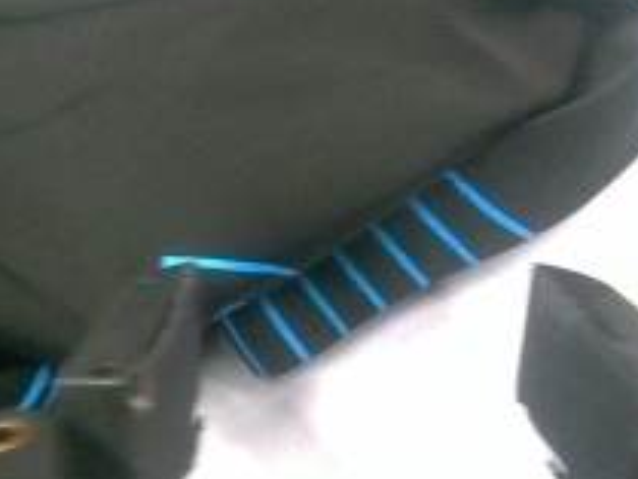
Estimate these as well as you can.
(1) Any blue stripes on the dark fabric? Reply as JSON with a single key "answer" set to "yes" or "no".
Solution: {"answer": "yes"}
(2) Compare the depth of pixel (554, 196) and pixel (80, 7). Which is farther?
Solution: pixel (80, 7)
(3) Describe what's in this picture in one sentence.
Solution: A dark piece of fabric with a row of bright blue stripes along its edge lies on a white surface, with dark gripper fingers at the lower left and right.
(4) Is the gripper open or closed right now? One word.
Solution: Open
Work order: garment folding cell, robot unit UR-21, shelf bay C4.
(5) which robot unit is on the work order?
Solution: Unit UR-21
